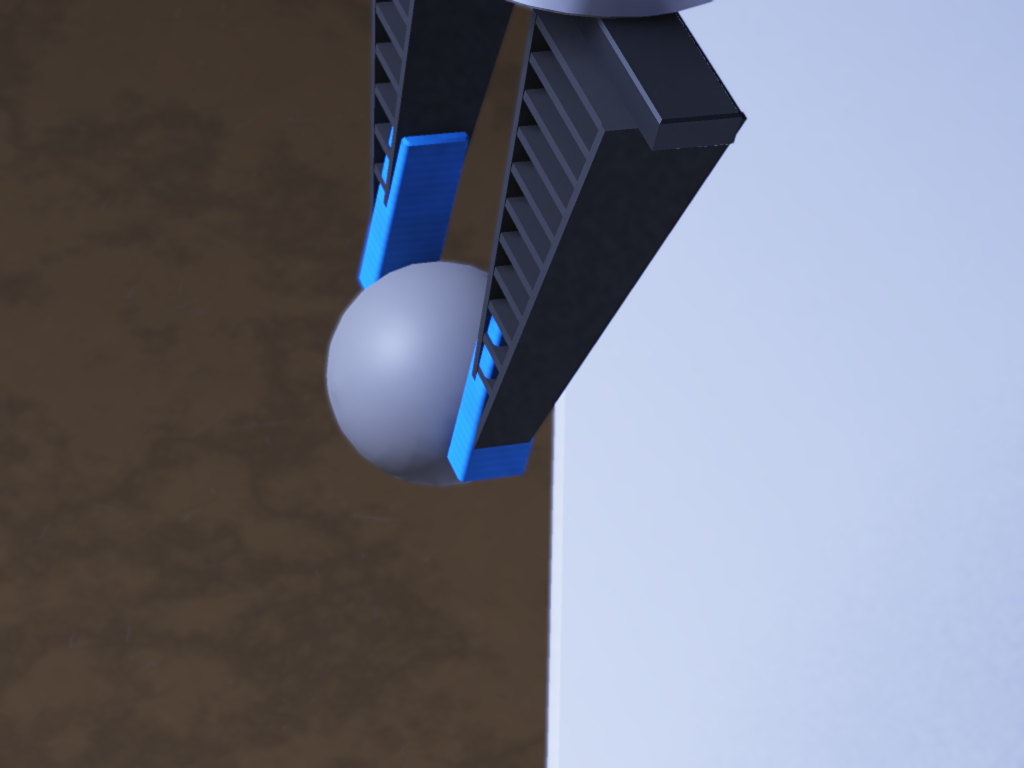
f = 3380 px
distance from the ball at (x=407, y=367) to the surface at (x=893, y=20) is roughly 41.0 cm
In the real scene, the surface at (x=429, y=492) and the surface at (x=530, y=174) are separated by 130.4 cm, point to point.
The range from the camera to the ball at (x=407, y=367) is 57.9 cm.
Taking the surface at (x=413, y=127) as the reference, the surface at (x=385, y=480) is farther away by 125.4 cm.
The surface at (x=893, y=20) has a depth from the camera of 95.7 cm.
Looking through the camera, the surface at (x=530, y=174) is about 53.3 cm away.
The actual distance between the surface at (x=407, y=233) and the surface at (x=561, y=295) is close to 7.1 cm.
